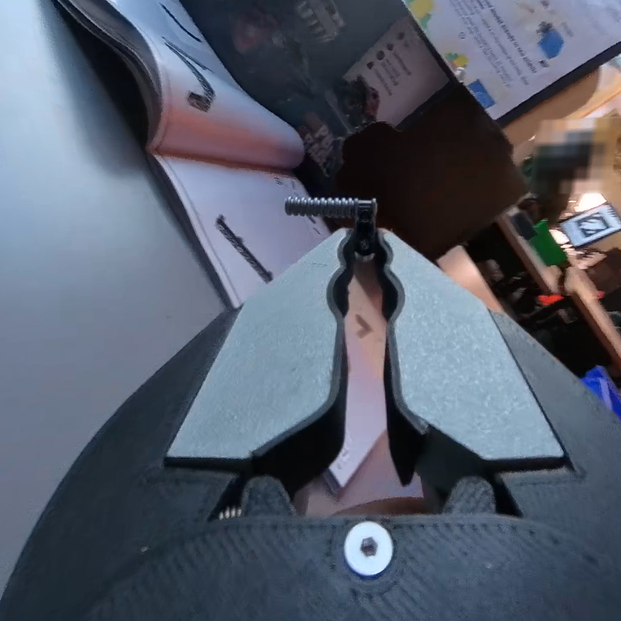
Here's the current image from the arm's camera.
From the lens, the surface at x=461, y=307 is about 9 cm away.
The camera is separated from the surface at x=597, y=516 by 5 cm.
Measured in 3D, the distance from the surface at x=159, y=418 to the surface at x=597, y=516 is 7 cm.
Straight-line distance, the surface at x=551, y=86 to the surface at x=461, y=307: 41 cm.
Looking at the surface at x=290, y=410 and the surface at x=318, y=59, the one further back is the surface at x=318, y=59.
